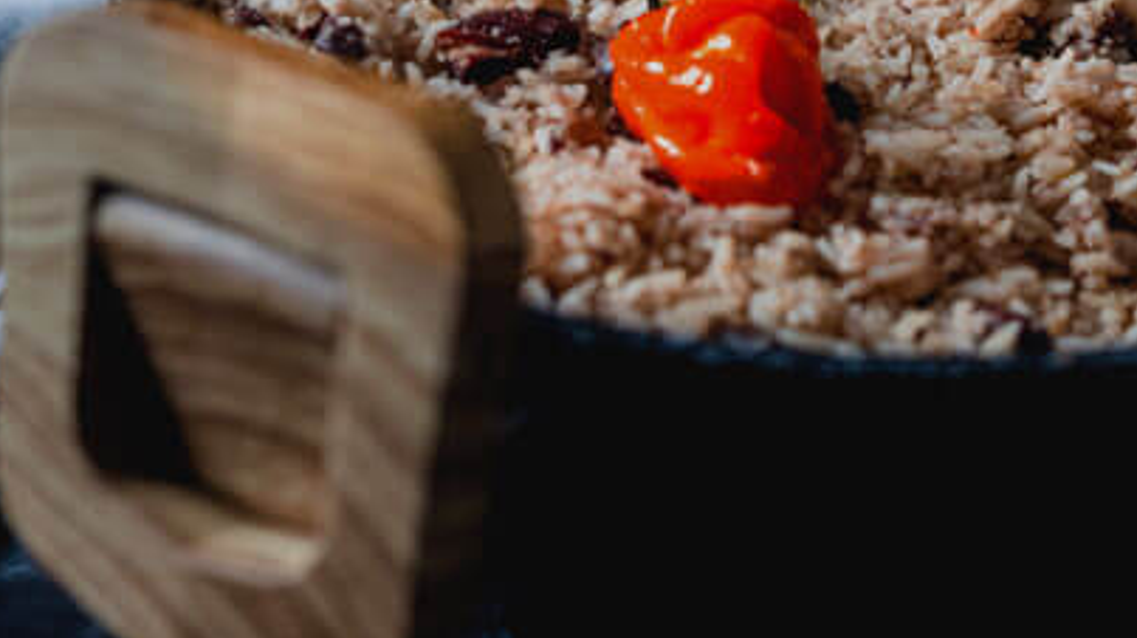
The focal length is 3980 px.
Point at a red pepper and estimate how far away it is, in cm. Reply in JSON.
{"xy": [729, 94], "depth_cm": 59.3}
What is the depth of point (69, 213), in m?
0.51
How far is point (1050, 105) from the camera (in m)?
0.62
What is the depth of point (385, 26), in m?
0.63
